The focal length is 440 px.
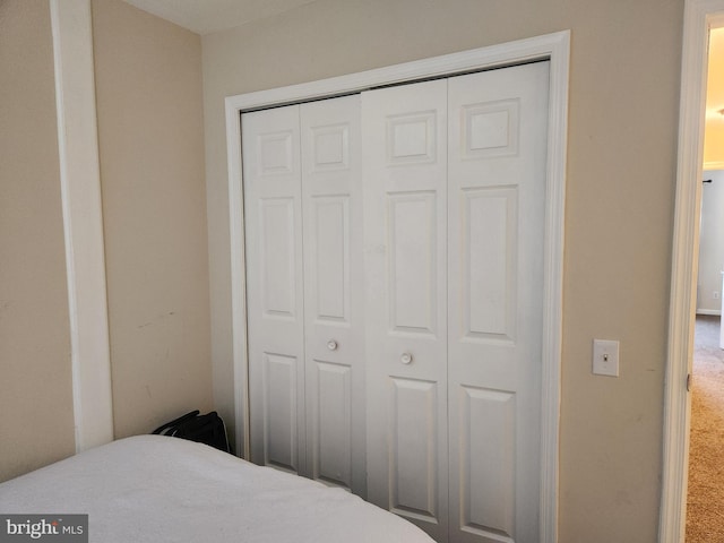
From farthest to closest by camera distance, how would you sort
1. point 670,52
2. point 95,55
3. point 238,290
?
point 238,290, point 95,55, point 670,52

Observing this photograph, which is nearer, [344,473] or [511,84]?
[511,84]

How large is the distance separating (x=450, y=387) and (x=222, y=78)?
6.11 ft

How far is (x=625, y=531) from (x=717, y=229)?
7.46 metres

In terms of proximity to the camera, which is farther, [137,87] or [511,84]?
[137,87]

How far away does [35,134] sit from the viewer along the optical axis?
5.20 feet

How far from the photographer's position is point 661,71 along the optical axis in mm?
1404

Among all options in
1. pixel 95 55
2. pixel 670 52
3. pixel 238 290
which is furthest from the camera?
pixel 238 290

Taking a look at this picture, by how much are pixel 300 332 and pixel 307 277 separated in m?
0.28

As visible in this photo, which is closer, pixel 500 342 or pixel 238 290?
pixel 500 342

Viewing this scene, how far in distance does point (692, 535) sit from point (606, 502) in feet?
3.34

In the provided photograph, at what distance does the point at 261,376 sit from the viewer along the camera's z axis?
2283 mm

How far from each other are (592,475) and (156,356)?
1899 millimetres

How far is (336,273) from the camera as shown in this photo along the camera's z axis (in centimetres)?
204

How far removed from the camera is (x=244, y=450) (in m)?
2.31

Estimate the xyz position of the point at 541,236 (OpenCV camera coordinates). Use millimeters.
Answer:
(665, -128, 1613)

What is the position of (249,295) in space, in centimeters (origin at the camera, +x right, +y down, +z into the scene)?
(-59, 13, 229)

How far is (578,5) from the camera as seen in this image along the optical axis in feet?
4.89

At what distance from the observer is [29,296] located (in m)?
1.58

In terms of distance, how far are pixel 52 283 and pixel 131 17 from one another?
1.20 metres

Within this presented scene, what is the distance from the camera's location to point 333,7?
190 centimetres

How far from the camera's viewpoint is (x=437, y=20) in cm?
171

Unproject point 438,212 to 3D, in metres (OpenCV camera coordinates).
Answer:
(0.31, -0.24, 1.77)
